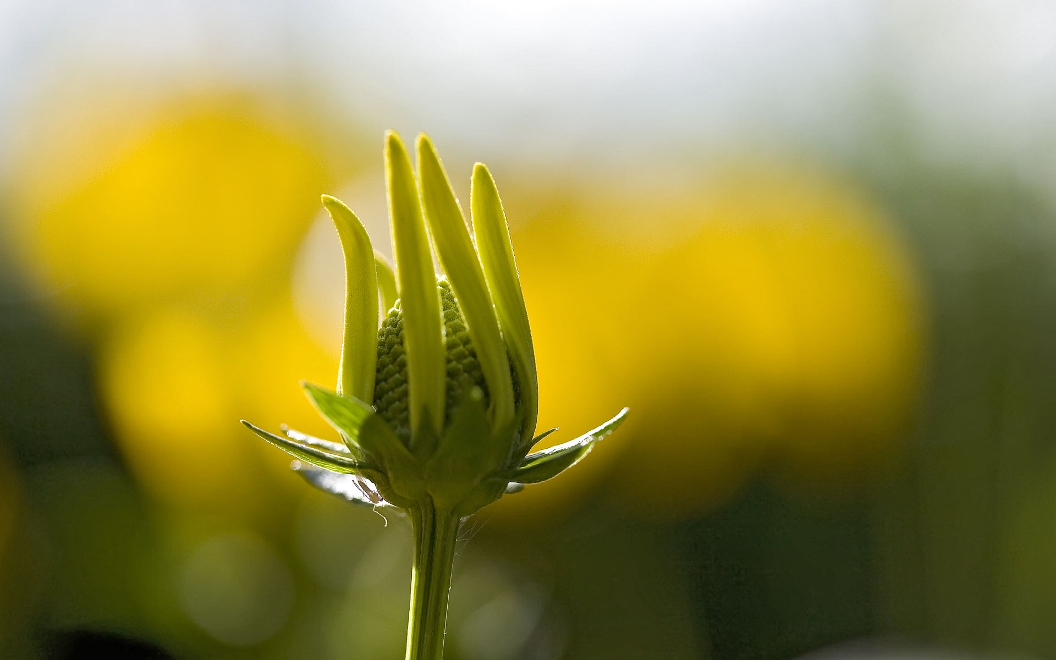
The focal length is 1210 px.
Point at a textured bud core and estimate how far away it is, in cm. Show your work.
Position in the image: (397, 364)
Endpoints: (378, 413), (465, 320)
Size in the image = sqrt((465 - 378)^2 + (413 - 320)^2) = 127 px
Real size: about 1.1 cm
Distance = focal length * real size / size in the image = 1210 * 1.1 / 127 = 10.5 cm
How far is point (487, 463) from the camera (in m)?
0.10
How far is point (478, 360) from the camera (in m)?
0.10
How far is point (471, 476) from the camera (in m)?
0.10
